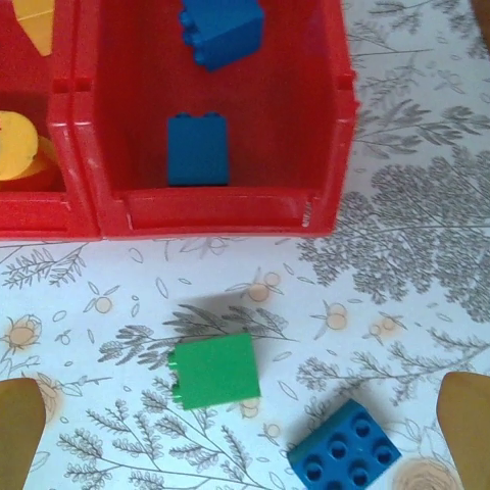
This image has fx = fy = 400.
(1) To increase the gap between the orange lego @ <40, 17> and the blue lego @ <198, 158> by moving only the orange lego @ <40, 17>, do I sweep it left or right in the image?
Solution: left
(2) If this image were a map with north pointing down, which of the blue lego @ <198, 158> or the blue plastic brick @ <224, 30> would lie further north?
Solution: the blue lego
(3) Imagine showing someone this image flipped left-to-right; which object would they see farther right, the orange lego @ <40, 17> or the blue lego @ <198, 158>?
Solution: the orange lego
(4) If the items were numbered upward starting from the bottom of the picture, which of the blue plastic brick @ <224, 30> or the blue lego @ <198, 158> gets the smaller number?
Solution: the blue lego
